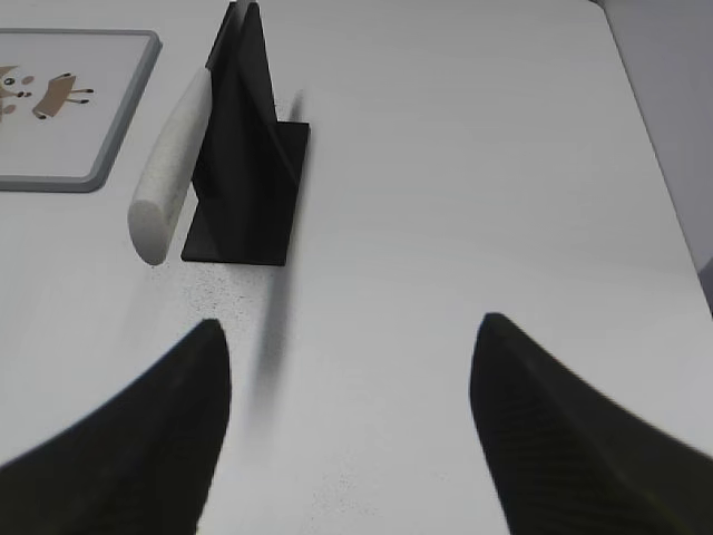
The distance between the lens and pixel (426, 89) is 527 millimeters.
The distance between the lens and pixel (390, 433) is 335 millimeters.
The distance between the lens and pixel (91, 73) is 539 millimeters.
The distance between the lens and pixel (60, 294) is 396 millimeters.
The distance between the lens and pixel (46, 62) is 549 millimeters.
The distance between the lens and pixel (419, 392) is 350 millimeters.
